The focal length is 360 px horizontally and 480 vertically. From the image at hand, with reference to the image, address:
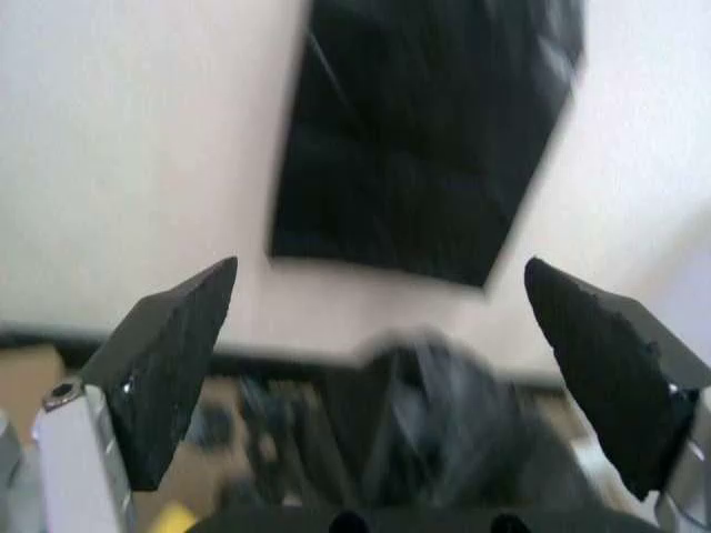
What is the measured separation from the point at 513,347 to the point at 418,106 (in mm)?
390

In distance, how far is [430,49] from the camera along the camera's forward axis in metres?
0.324

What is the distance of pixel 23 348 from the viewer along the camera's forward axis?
1.304 ft

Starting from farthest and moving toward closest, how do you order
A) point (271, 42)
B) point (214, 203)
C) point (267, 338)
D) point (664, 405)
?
point (267, 338) > point (214, 203) > point (271, 42) > point (664, 405)

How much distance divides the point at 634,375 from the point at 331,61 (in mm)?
290

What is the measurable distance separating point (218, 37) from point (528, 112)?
30.7 centimetres

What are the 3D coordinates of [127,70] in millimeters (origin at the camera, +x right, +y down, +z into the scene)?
(-187, -123, 295)

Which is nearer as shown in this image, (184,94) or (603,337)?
(603,337)

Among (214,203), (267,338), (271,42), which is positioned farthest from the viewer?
(267,338)

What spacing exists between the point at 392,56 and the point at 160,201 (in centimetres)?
24.4

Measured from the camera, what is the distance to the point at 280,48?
1.033ft

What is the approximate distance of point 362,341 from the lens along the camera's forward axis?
0.526 metres

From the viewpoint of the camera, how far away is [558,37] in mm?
348

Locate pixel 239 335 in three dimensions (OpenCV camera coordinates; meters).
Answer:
(-0.148, 0.066, 0.470)

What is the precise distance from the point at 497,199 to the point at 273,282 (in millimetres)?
274

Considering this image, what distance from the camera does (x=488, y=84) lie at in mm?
352

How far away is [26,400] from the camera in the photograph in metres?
0.382

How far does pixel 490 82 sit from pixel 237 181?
262 mm

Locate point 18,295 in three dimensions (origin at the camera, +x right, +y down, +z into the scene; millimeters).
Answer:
(-337, 20, 360)

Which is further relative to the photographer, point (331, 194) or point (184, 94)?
point (331, 194)

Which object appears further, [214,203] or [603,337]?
[214,203]

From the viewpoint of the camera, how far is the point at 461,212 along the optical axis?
41.4cm

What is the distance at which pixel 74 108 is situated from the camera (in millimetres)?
298
